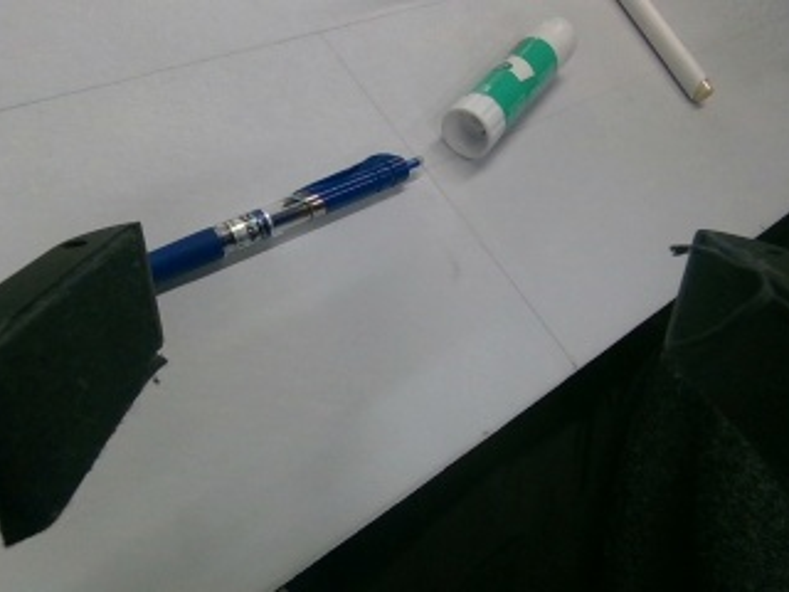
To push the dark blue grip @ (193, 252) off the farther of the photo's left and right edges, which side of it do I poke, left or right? left
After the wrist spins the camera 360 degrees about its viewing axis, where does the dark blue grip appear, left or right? left
